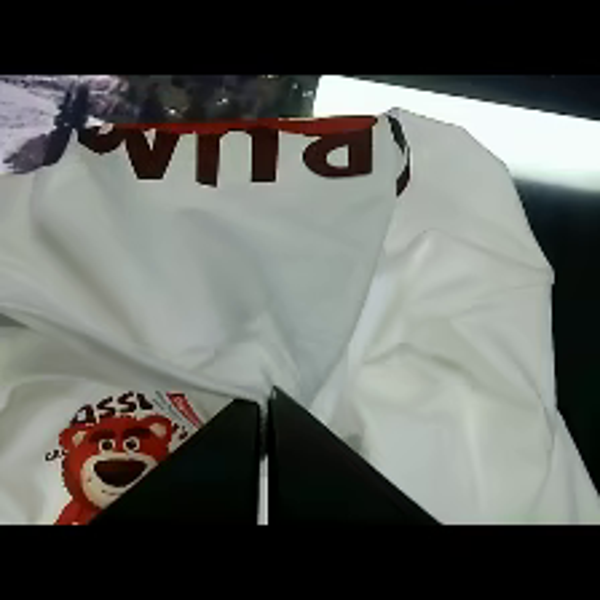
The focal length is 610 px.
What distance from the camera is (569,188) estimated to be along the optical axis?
0.320 metres

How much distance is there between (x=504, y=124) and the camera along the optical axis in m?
0.326

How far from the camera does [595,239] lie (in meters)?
0.317

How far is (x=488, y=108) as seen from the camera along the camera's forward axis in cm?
32.7

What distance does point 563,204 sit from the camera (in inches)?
12.59
